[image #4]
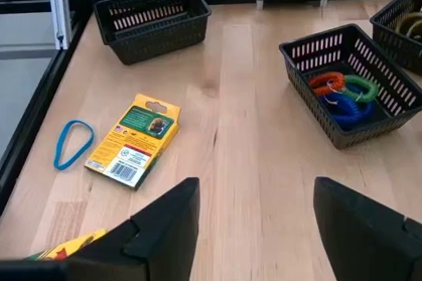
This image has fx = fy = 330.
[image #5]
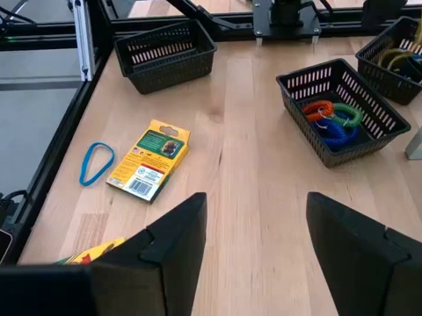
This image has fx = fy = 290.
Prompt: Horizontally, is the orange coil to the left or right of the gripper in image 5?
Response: right

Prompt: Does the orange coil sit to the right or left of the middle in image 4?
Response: right

